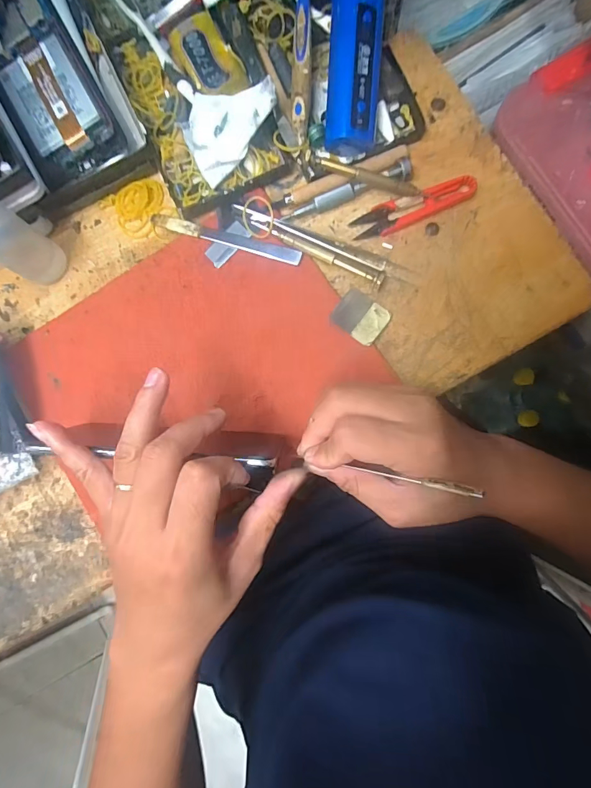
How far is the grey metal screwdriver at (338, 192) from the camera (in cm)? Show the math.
Opposite edges: (283, 220), (412, 164)
Real size across the line of sight: about 11.1 cm
Size in pixels = sqrt((412 - 283)^2 + (220 - 164)^2) = 141 px
Focal length: about 400 px
Depth = focal length * real size / size in pixels = 400 * 11.1 / 141 = 31.5 cm
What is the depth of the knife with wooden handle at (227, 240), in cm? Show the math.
Opposite edges: (153, 218), (301, 259)
Real size across the line of sight: about 12.5 cm
Size in pixels = sqrt((301 - 153)^2 + (259 - 218)^2) = 154 px
Depth = focal length * real size / size in pixels = 400 * 12.5 / 154 = 32.5 cm
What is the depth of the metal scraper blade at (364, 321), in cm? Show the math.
Opposite edges: (339, 301), (382, 332)
Real size across the line of sight: about 4.2 cm
Size in pixels = sqrt((382 - 339)^2 + (332 - 301)^2) = 53 px
Depth = focal length * real size / size in pixels = 400 * 4.2 / 53 = 31.7 cm
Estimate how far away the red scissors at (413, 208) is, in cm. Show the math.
Opposite edges: (356, 235), (477, 184)
Real size across the line of sight: about 10.5 cm
Size in pixels = sqrt((477 - 356)^2 + (235 - 184)^2) = 131 px
Depth = focal length * real size / size in pixels = 400 * 10.5 / 131 = 32.1 cm
